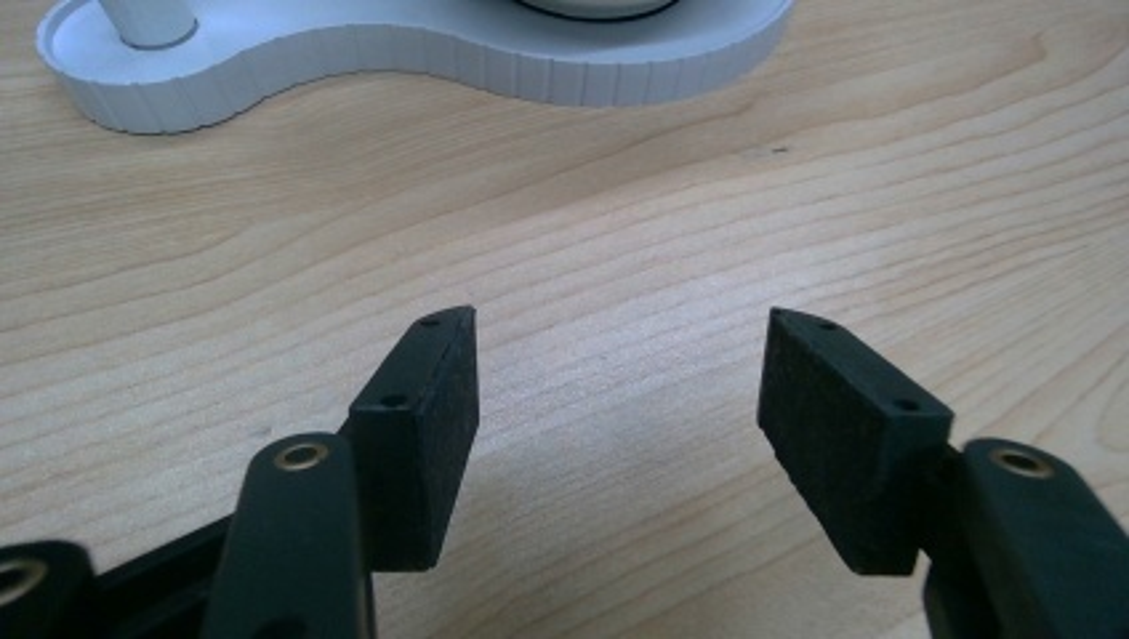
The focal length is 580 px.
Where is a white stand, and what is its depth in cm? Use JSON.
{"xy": [163, 73], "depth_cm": 15.3}
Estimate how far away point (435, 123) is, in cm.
17.2
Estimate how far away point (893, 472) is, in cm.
6.9
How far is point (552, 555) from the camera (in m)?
0.111
